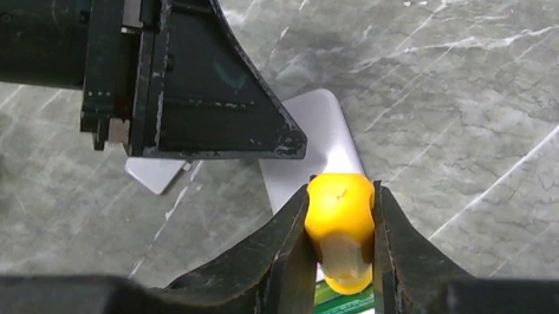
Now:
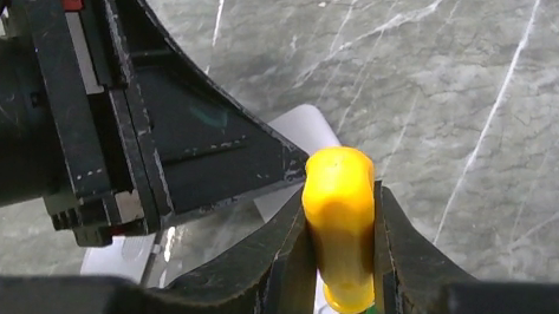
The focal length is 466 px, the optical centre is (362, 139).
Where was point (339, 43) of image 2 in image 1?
[406, 45]
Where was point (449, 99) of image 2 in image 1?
[482, 136]
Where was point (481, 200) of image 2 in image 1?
[468, 240]
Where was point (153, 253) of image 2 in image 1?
[183, 169]
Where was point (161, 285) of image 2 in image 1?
[180, 196]
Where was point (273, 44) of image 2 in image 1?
[349, 26]
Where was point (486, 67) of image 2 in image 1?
[532, 118]
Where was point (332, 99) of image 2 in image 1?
[377, 95]
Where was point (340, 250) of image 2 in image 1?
moved
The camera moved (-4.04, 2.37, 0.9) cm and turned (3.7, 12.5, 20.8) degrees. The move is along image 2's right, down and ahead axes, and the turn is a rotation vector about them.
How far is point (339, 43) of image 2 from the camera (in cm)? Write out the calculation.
Match in image 1: (406, 45)
Lens distortion: small
With the camera's turn undone = (406, 45) rotated by (-3.7, -12.5, -20.8) degrees = (275, 83)
Disparity in x = 275 - 339 = -64 px
Pixels from centre = 275 - 362 = -87 px
Depth = (focal length × move right - pixels from centre × move ahead) / disparity = (466 × (-4.04) - (-87) × 0.9) / (-64) = (-1882.64 - (-78.3)) / (-64) = -1804.34 / (-64) = 28.2 cm
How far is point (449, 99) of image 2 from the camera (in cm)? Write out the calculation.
Match in image 1: (482, 136)
Lens distortion: small
With the camera's turn undone = (482, 136) rotated by (-3.7, -12.5, -20.8) degrees = (377, 142)
Disparity in x = 377 - 449 = -72 px
Pixels from centre = 377 - 362 = 15 px
Depth = (focal length × move right - pixels from centre × move ahead) / disparity = (466 × (-4.04) - 15 × 0.9) / (-72) = (-1882.64 - 13.5) / (-72) = -1896.14 / (-72) = 26.3 cm
